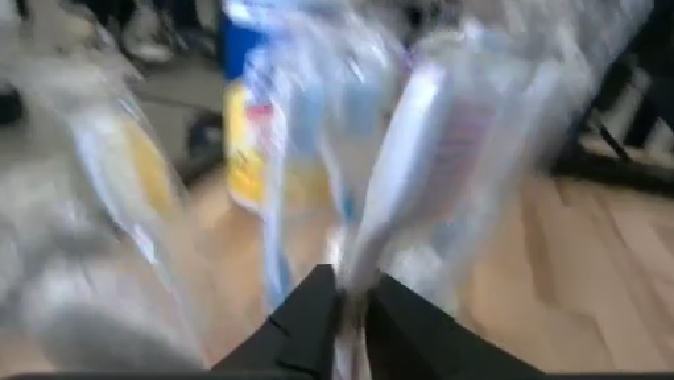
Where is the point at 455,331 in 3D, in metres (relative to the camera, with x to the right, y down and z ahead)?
(0.020, 0.024, 0.072)

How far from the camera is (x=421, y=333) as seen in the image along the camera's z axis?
0.07 metres

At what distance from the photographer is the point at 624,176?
1.682 feet

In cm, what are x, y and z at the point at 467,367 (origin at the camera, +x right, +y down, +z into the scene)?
(1.8, 2.5, 6.0)

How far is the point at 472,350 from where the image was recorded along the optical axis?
2.55 inches

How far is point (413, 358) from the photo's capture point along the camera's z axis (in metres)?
0.07

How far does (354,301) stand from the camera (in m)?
0.09

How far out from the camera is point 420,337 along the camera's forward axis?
0.07 meters

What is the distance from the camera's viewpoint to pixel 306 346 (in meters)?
0.06

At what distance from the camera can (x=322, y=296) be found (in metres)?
0.09

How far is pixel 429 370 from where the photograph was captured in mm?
61

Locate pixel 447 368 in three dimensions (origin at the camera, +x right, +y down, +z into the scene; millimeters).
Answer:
(15, 25, 60)
